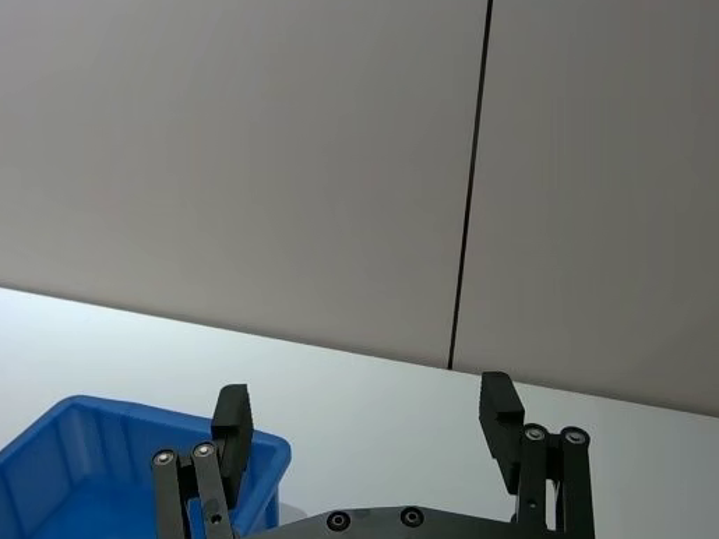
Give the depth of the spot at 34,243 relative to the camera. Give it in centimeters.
~69 cm.
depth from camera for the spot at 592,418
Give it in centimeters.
~52 cm.
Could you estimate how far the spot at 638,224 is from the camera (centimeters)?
~48 cm.
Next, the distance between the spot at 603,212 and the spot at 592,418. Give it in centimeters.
~19 cm.
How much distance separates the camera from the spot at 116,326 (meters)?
~0.63 m.
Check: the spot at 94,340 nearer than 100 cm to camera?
Yes.
